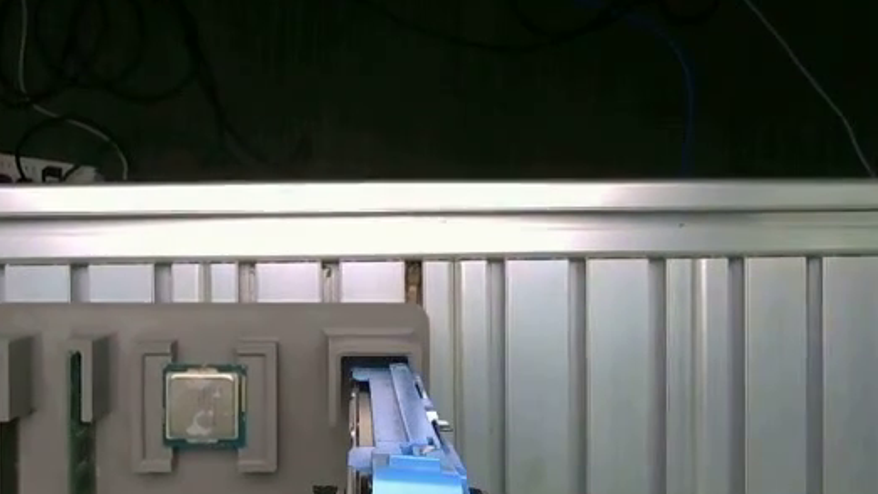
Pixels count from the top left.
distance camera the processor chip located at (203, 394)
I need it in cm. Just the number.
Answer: 29.7
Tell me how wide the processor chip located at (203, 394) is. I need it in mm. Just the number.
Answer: 35
